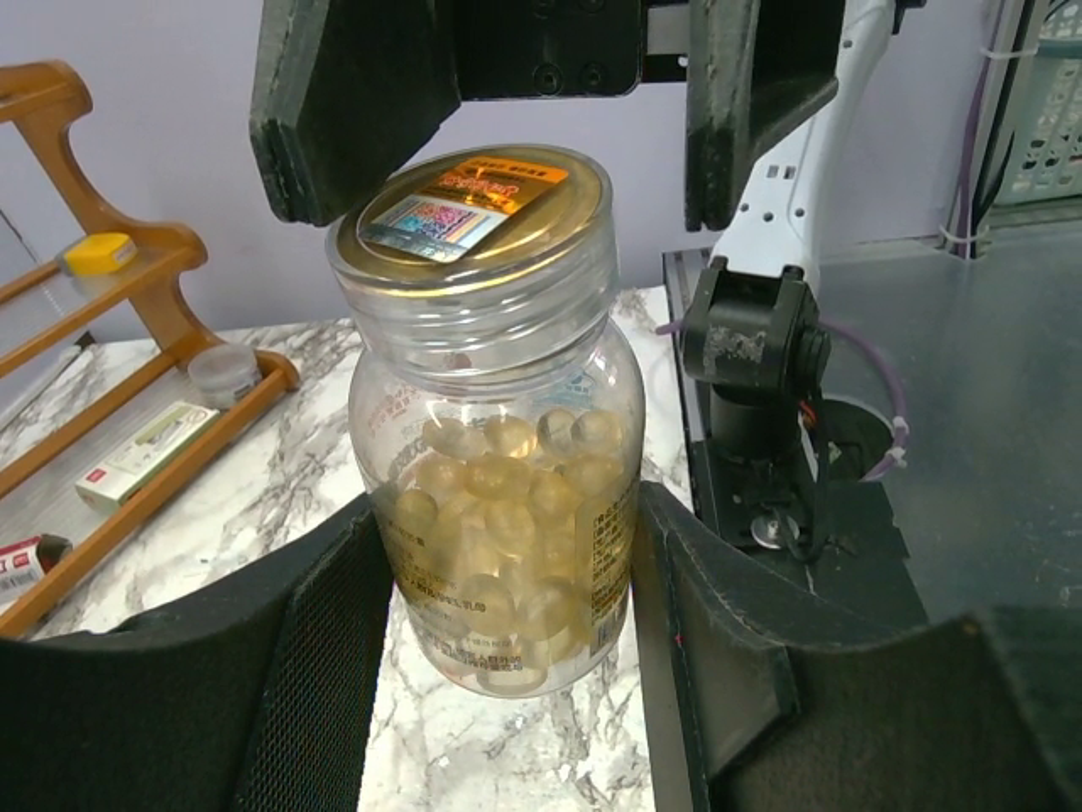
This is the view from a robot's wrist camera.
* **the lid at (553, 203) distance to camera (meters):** 0.083
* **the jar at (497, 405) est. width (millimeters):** 47
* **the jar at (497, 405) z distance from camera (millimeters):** 93
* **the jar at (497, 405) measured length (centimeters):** 9.7
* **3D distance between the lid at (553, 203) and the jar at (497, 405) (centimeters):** 2.8
